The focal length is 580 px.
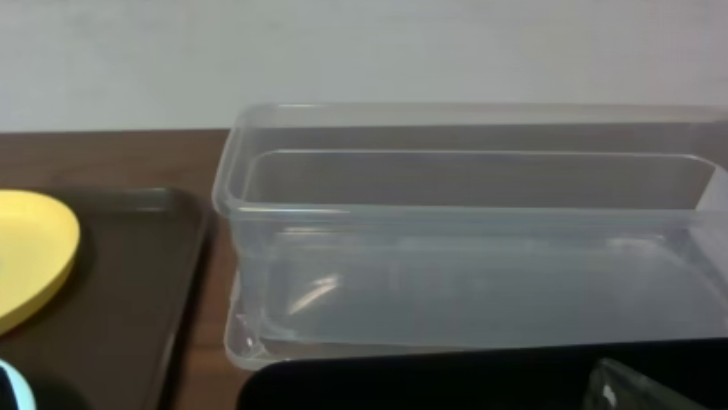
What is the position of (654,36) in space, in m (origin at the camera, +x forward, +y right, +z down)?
(0.597, 0.278, -0.164)

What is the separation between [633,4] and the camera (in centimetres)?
57.9

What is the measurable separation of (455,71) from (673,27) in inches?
8.22

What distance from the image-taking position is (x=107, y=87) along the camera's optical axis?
1.865 feet

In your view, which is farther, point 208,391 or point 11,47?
point 11,47

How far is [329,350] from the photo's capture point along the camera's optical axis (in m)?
0.330

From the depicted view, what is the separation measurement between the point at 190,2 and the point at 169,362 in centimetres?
36.6

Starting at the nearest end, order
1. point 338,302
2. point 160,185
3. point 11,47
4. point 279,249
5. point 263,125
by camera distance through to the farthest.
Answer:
point 279,249, point 338,302, point 263,125, point 160,185, point 11,47

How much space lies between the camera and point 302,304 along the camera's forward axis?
12.49 inches

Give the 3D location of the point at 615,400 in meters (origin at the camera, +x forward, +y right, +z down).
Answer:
(0.091, 0.037, 0.029)

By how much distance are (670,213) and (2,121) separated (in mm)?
611

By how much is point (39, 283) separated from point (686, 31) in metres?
0.616

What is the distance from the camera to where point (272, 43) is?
1.847 ft

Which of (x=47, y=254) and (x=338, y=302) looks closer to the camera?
(x=338, y=302)

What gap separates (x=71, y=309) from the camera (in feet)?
1.143

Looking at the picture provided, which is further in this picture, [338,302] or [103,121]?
[103,121]

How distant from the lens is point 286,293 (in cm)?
31.1

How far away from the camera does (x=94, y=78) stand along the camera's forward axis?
0.562m

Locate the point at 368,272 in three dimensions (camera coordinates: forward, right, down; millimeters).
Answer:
(307, 1, 35)

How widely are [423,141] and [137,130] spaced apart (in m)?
0.349

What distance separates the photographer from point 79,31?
0.537 meters

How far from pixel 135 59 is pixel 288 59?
0.508 feet

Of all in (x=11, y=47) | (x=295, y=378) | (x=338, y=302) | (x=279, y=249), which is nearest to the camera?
(x=295, y=378)
